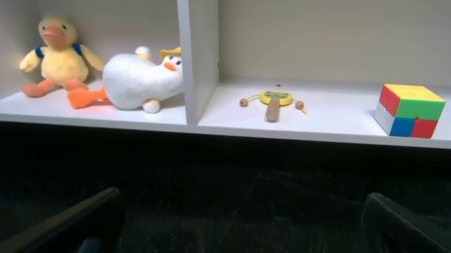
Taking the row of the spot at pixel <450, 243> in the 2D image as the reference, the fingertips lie above it.
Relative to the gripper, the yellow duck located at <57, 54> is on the left.
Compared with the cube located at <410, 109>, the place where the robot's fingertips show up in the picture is lower.
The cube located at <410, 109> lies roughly 28cm from the fingertips.
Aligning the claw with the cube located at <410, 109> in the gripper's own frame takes 19cm to the right and 6cm down.
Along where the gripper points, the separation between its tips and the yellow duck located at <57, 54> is 31cm.
